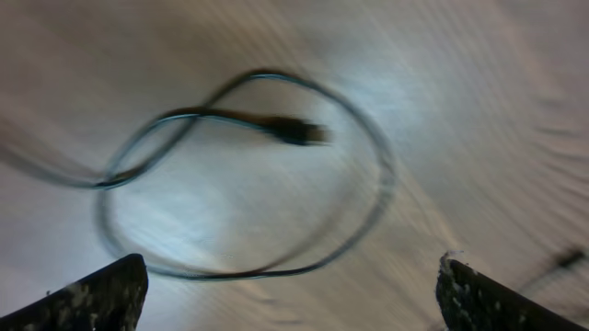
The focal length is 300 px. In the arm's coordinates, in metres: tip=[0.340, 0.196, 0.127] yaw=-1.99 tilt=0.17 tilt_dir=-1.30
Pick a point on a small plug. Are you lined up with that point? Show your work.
Small plug: pixel (297, 132)
Spot straight below the gripper: (270, 149)
Error right in the image ≈ 0.018 m
Error up in the image ≈ 0.013 m
Image right, in the arm's axes = (cos(yaw), sin(yaw)) = (cos(-1.99), sin(-1.99)) = (-0.407, -0.913)
Image up, in the arm's axes = (-sin(yaw), cos(yaw)) = (0.913, -0.407)
Move = error right × image right + error up × image up = 0.018 × (-0.407, -0.913) + 0.013 × (0.913, -0.407) = (0.005, -0.022) m
Target = tip + move = (0.340, 0.196) + (0.005, -0.022) = (0.345, 0.174) m
Length of the move = √(0.005² + (-0.022)²) = 0.023 m
Lined up (within 0.02 m)? 0.023 ≥ 0.02, so no
